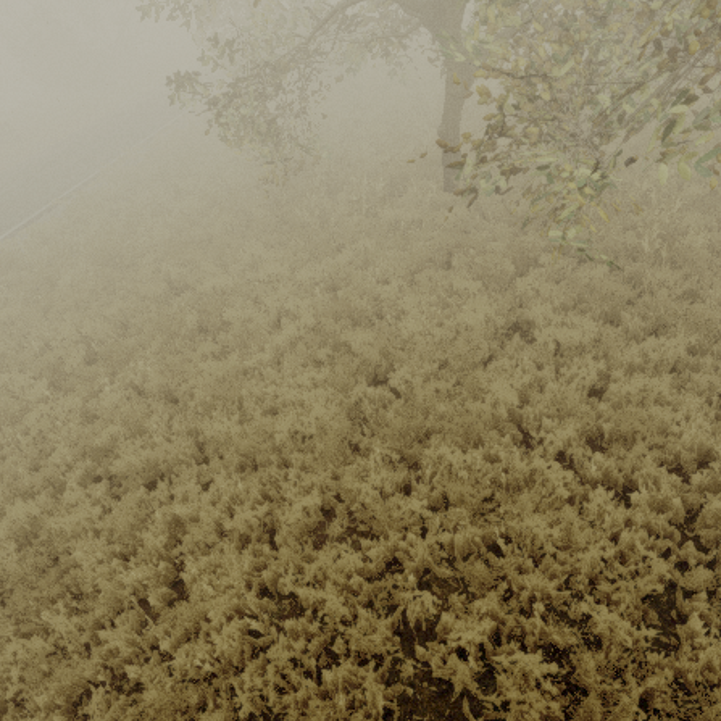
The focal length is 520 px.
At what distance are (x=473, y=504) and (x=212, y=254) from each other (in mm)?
9024

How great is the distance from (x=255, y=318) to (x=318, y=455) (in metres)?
3.61

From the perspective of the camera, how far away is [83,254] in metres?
14.3

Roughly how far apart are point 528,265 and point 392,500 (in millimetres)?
5592

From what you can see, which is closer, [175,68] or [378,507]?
[378,507]

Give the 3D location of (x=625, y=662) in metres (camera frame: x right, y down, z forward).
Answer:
(2.20, 2.53, 4.23)

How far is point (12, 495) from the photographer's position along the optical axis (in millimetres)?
6955

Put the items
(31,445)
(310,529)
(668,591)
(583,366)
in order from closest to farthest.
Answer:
(668,591), (310,529), (583,366), (31,445)

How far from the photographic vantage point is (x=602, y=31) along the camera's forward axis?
834cm

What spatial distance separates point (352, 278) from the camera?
972 centimetres

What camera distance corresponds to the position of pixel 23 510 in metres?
6.62

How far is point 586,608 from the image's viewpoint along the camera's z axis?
438cm

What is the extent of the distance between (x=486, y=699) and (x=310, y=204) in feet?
37.5

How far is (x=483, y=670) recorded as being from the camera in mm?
4524

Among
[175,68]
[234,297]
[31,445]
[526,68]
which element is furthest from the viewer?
[175,68]

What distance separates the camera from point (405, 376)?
290 inches

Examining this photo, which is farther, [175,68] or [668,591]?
[175,68]

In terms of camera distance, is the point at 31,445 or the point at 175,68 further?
the point at 175,68

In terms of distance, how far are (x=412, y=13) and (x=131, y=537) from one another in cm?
1166

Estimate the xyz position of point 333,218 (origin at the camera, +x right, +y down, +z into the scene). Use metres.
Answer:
(-0.67, -3.33, 12.43)

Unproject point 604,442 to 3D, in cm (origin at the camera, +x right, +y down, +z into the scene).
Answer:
(295, 102, 631)
